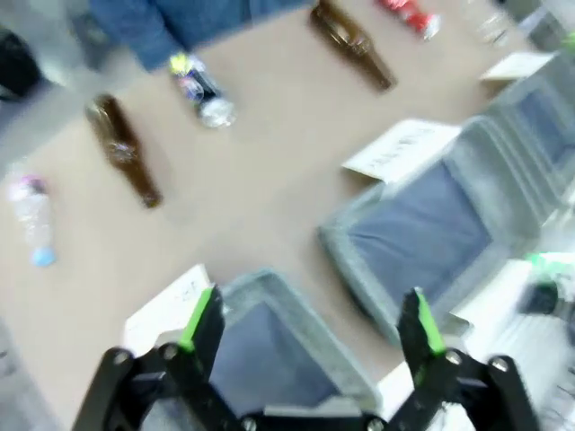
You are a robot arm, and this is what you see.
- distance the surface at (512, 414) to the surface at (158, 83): 55.5 centimeters
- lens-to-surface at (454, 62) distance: 52.4 centimeters
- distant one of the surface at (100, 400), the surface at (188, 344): The surface at (188, 344)
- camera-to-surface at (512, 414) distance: 6.1 centimeters
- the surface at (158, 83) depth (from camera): 46.4 centimeters
